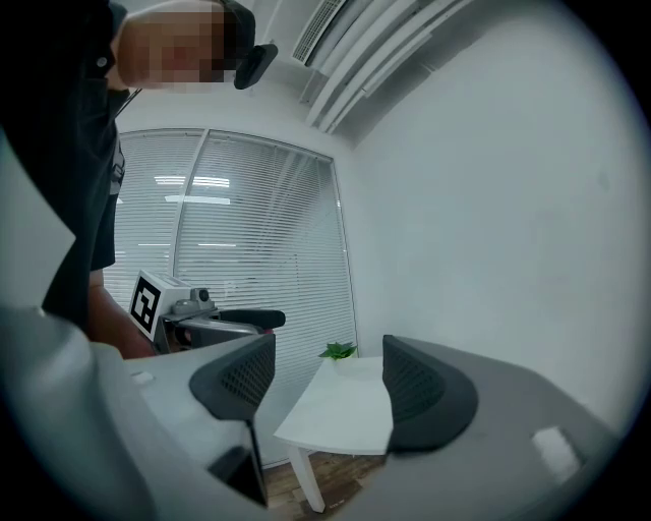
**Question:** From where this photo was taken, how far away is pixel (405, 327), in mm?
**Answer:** around 1059mm

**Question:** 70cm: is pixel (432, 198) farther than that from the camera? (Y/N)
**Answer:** Y

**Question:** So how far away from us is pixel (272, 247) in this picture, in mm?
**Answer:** around 909mm

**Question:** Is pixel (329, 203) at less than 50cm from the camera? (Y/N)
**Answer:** N

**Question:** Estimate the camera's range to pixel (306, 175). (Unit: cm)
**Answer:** around 117.5cm

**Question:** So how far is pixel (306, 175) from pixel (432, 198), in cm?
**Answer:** around 97.8cm

